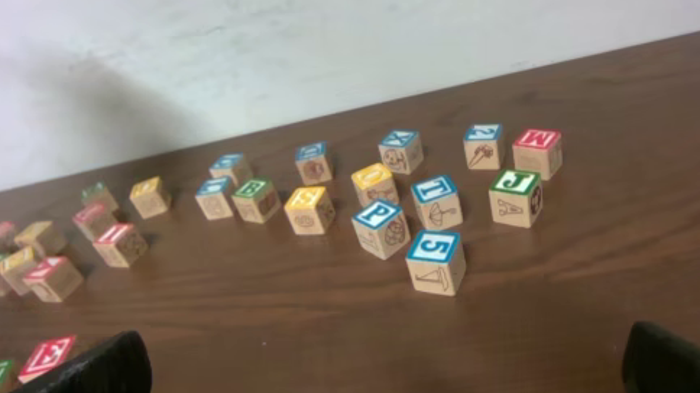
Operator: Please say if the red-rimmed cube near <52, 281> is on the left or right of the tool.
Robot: left
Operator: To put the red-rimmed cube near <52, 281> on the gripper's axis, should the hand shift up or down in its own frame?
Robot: down
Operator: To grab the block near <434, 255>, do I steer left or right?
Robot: right
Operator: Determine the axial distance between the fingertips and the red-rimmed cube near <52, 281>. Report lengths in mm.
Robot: ~272 millimeters
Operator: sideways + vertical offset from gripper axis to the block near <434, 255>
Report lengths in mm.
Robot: right 36 millimeters; down 86 millimeters
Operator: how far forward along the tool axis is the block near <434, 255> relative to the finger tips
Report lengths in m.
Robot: ~0.190 meters
